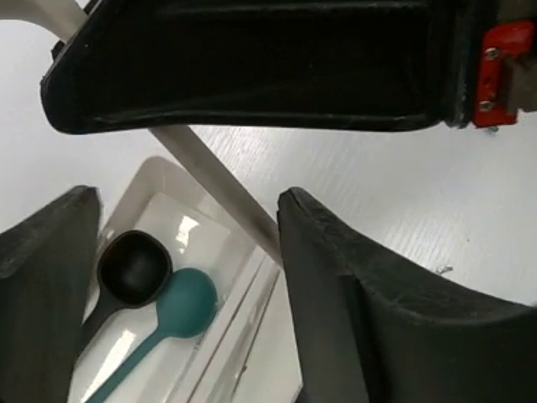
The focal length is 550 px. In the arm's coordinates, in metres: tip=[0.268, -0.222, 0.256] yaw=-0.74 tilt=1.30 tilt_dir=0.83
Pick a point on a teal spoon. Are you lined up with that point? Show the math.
Teal spoon: at (189, 301)
Spot straight below the gripper: (198, 298)
Error right in the image ≈ -0.006 m
Error up in the image ≈ -0.002 m
Image right, in the arm's axes = (cos(yaw), sin(yaw)) = (cos(-0.74), sin(-0.74)) = (0.738, -0.674)
Image up, in the arm's axes = (-sin(yaw), cos(yaw)) = (0.674, 0.738)
Move = error right * image right + error up * image up = -0.006 * (0.738, -0.674) + (-0.002) * (0.674, 0.738) = (-0.006, 0.003) m
Target = tip + move = (0.268, -0.222) + (-0.006, 0.003) = (0.262, -0.219) m
Distance to move = sqrt((-0.006)^2 + 0.003^2) = 0.007 m
Lined up (within 0.02 m)? 0.007 < 0.02, so yes
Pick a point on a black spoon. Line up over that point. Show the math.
Black spoon: at (135, 267)
Spot straight below the gripper: (198, 298)
Error right in the image ≈ -0.040 m
Error up in the image ≈ 0.019 m
Image right, in the arm's axes = (cos(yaw), sin(yaw)) = (cos(-0.74), sin(-0.74)) = (0.738, -0.674)
Image up, in the arm's axes = (-sin(yaw), cos(yaw)) = (0.674, 0.738)
Move = error right * image right + error up * image up = -0.040 * (0.738, -0.674) + 0.019 * (0.674, 0.738) = (-0.017, 0.041) m
Target = tip + move = (0.268, -0.222) + (-0.017, 0.041) = (0.251, -0.181) m
Distance to move = sqrt((-0.017)^2 + 0.041^2) = 0.044 m
Lined up before the move (within 0.02 m)? 0.044 >= 0.02, so no
